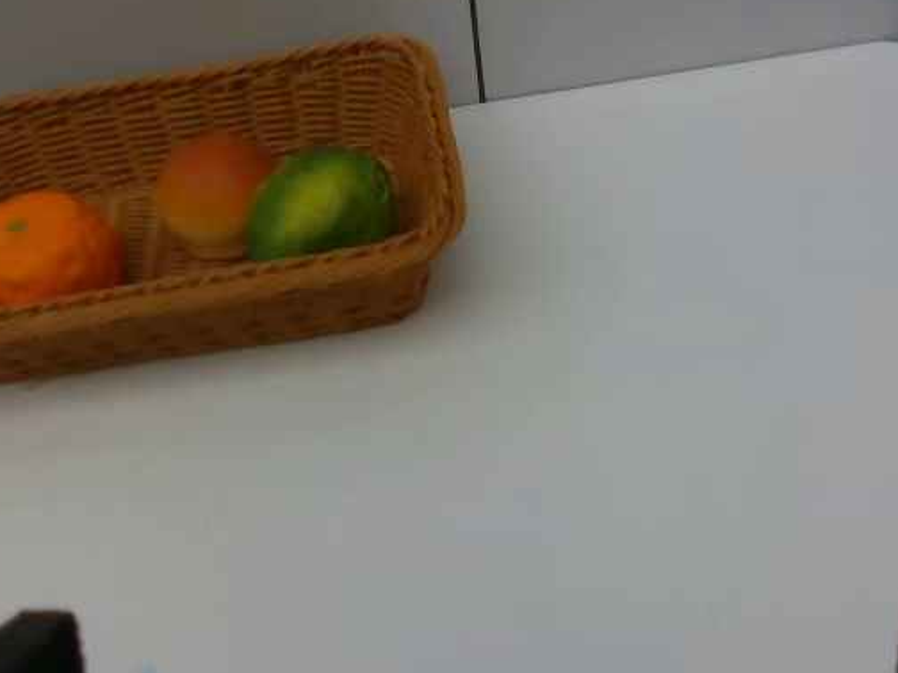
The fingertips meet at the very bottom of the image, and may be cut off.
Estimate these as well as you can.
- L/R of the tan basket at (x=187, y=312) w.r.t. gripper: left
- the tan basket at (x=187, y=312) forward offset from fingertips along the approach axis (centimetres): 36
